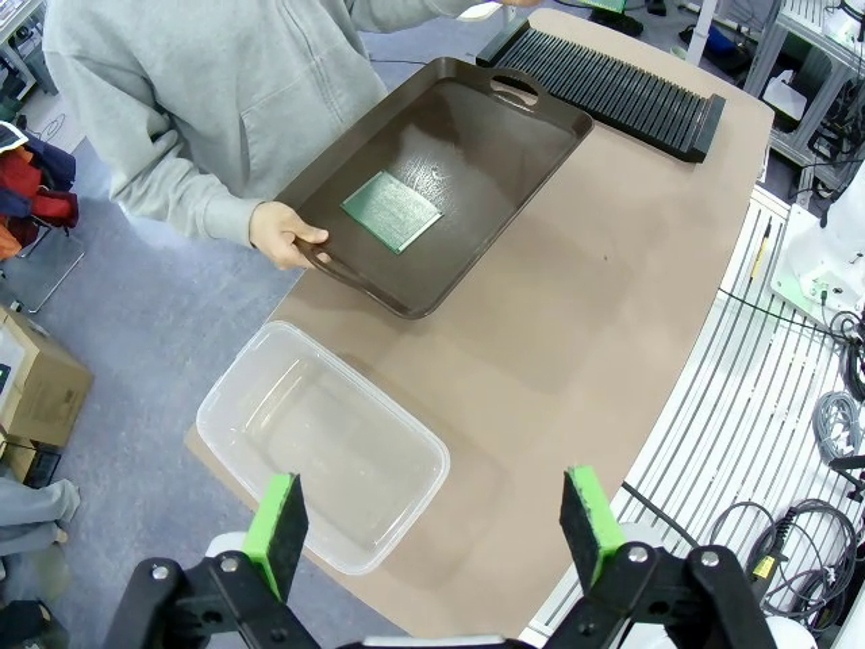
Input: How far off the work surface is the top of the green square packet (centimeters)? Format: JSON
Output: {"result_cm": 13.1}
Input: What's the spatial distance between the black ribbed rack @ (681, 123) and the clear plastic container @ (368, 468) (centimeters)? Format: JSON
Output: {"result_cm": 82.0}
